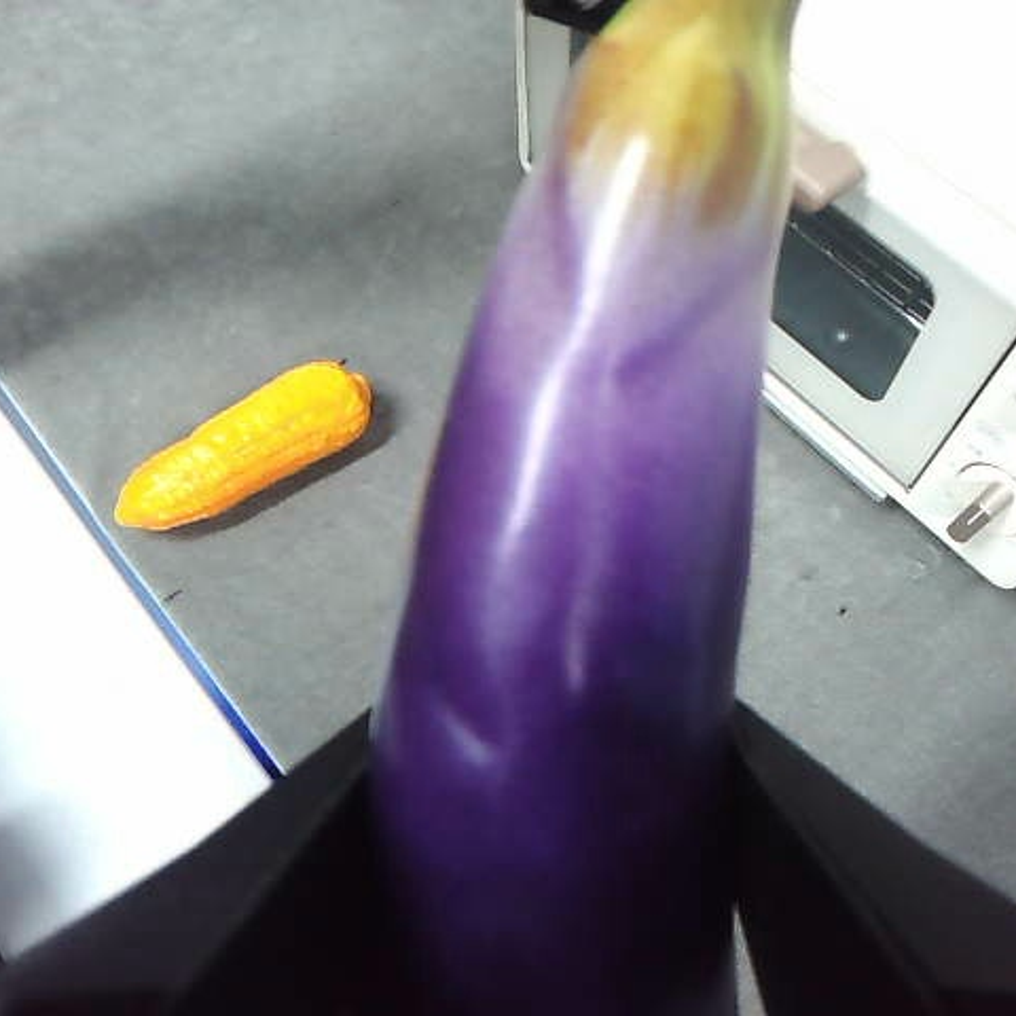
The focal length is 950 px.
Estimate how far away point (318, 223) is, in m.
0.586
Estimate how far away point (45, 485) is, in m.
0.495
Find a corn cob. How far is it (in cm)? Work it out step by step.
Pixel: (246, 447)
Endpoints: (114, 515), (370, 383)
Apparent size = sqrt((370 - 114)^2 + (515 - 383)^2) = 288 px
Real size ≈ 14.1 cm
Distance from the camera = focal length * real size / apparent size = 950 * 14.1 / 288 = 46.5 cm
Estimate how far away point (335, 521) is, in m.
0.493
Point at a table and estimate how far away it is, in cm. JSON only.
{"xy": [214, 191], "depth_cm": 59.5}
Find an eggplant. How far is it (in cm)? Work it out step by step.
Pixel: (583, 572)
Endpoints: (426, 493), (753, 516)
Apparent size = sqrt((753 - 426)^2 + (516 - 493)^2) = 328 px
Real size ≈ 3.0 cm
Distance from the camera = focal length * real size / apparent size = 950 * 3.0 / 328 = 8.7 cm
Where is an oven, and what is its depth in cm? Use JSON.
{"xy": [955, 318], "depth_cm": 37.7}
